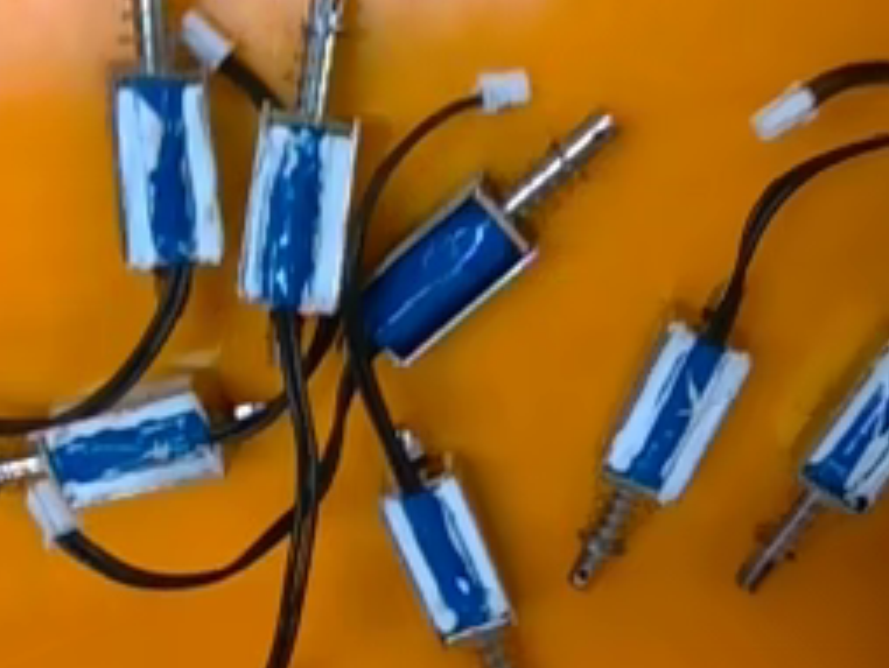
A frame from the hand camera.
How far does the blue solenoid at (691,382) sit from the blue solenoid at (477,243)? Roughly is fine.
I get 4 centimeters.
